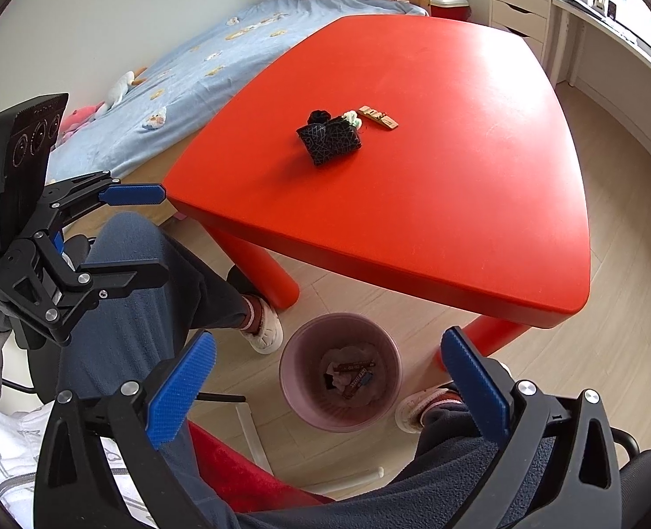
How far does the camera sit from the spot at pixel x=322, y=61? Tell me briefly. -> Around 38.8 cm.
Work out how far the spot at pixel x=206, y=406 is from the bed near x=221, y=58. Tell me briefly. -> approx 117.3 cm
Is it the spot at pixel x=222, y=351 or the spot at pixel x=132, y=85 that's closer to the camera? Tell me briefly. -> Should be the spot at pixel x=222, y=351.
Between the spot at pixel x=132, y=85 and the spot at pixel x=358, y=100, how far is it? Tell me briefly. -> The distance is about 156.4 cm.
